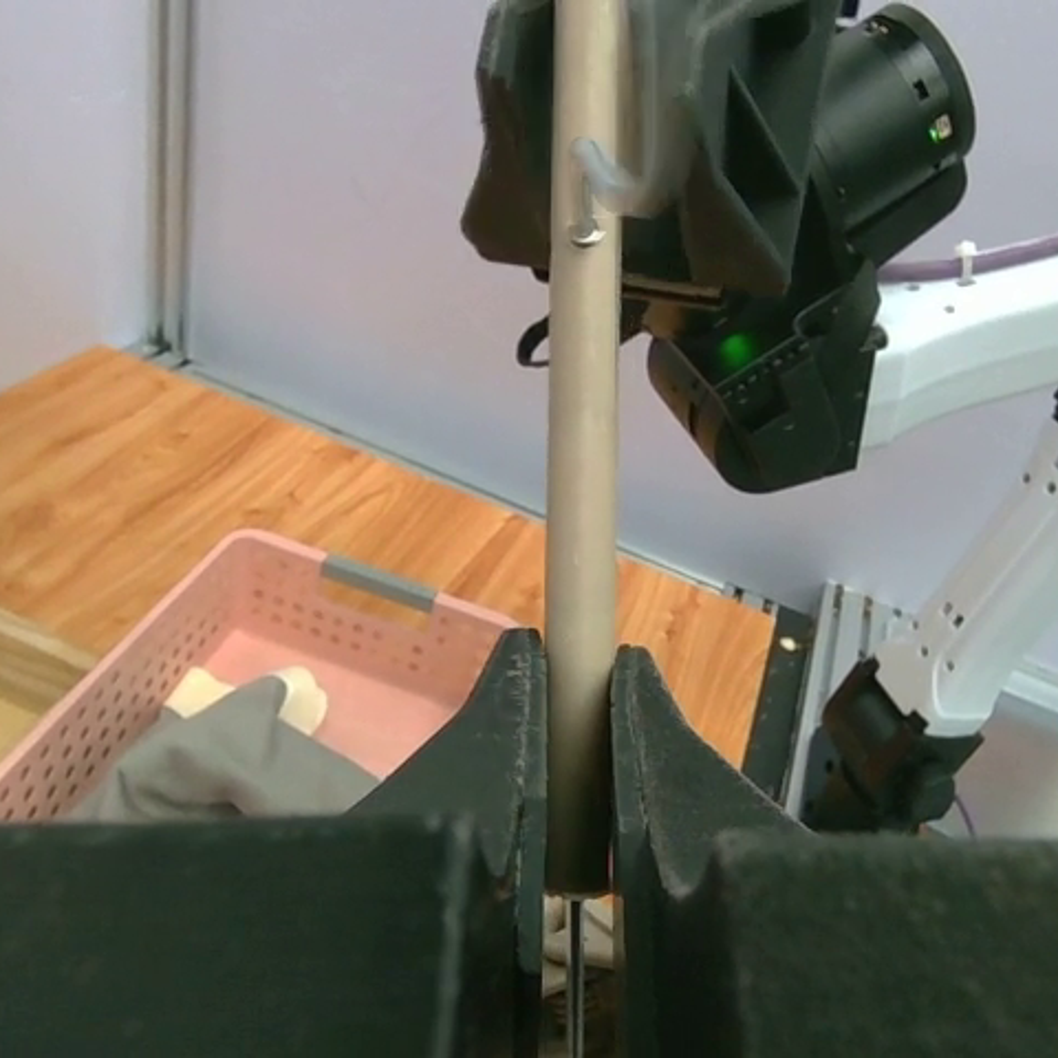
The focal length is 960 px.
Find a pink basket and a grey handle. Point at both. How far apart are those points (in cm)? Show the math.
Pink basket: pixel (245, 622), depth ≈ 67.4 cm
Grey handle: pixel (342, 571), depth ≈ 63.8 cm
Offset across the image ≈ 8.7 cm
Depth offset = 67.4 − 63.8 = 3.6 cm
Distance = √(offset across the image² + depth offset²) = √(8.7² + 3.6²) = 9.4 cm
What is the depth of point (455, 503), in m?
0.877
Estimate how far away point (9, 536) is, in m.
0.691
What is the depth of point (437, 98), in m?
0.814
